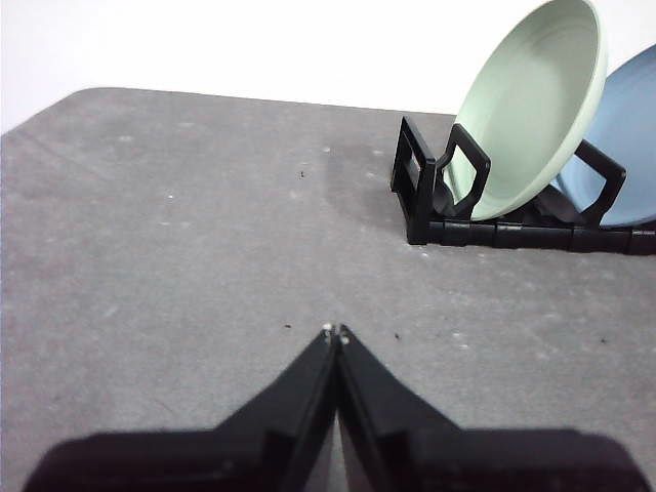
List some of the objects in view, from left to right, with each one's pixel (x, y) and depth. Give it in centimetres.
light green plate: [530, 107]; 42.3 cm
black dish rack: [549, 220]; 44.4 cm
blue plate: [623, 126]; 46.7 cm

